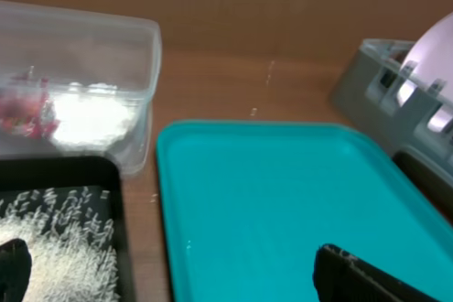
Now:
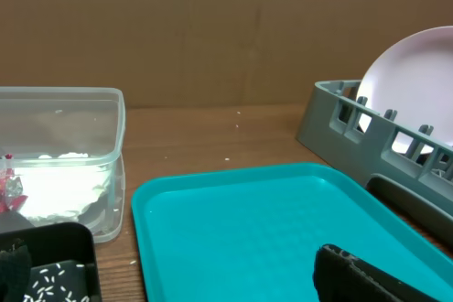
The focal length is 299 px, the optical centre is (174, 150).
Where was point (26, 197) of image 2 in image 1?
[59, 121]
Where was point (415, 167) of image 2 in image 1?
[448, 146]
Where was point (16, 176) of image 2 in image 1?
[50, 100]
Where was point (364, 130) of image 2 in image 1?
[404, 100]
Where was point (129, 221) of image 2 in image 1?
[152, 160]
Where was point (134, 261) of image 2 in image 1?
[155, 195]
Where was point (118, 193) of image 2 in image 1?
[145, 130]
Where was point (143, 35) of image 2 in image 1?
out of view
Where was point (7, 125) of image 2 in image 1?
[39, 49]
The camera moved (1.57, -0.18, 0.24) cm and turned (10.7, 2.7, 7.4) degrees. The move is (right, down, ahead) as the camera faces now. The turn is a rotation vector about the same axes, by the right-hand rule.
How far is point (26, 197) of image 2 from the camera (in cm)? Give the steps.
In image 1: (59, 121)
Lens distortion: small
Without the rotation = (59, 121) rotated by (-10.7, -2.7, -7.4) degrees = (43, 193)
Parallax in x = 43 - 26 = 17 px
Pixels from centre = 43 - 174 = -131 px
Depth = (focal length * move right - pixels from centre * move ahead) / parallax = (299 * 1.57 - (-131) * 0.24) / 17 = (469.43 - (-31.44)) / 17 = 500.87 / 17 = 29.5 cm
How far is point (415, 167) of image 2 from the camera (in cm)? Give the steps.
In image 1: (448, 146)
Lens distortion: too large to triangulate
Depth by eye: about 35.8 cm
